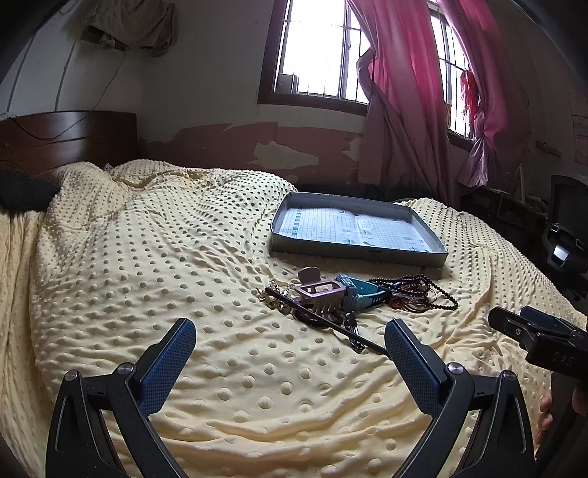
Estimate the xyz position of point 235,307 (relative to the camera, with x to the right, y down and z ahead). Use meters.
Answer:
(-0.057, 0.052, 0.225)

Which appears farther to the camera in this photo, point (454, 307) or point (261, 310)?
point (454, 307)

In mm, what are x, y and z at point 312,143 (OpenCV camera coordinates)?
(128, -653, 1194)

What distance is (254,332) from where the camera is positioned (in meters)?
0.20

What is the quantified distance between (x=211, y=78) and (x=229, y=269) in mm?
1399

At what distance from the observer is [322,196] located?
57.9 cm

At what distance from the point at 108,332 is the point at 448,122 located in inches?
71.92

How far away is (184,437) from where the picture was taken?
0.10m

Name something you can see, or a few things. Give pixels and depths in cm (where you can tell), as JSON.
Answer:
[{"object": "dark stick", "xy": [323, 320], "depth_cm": 23.3}, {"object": "teal watch", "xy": [358, 291]}, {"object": "bed", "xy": [147, 257], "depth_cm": 25.9}]

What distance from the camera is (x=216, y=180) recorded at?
0.67 meters

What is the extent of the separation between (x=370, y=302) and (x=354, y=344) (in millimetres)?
89

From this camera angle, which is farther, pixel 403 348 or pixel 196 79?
pixel 196 79

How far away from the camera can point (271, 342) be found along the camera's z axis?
0.650 ft

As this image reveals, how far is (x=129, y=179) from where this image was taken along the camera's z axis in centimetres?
64.7

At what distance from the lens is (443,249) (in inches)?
15.32

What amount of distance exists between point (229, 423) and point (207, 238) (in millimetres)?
280

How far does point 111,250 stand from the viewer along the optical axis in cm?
24.2

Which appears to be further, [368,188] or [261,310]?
[368,188]
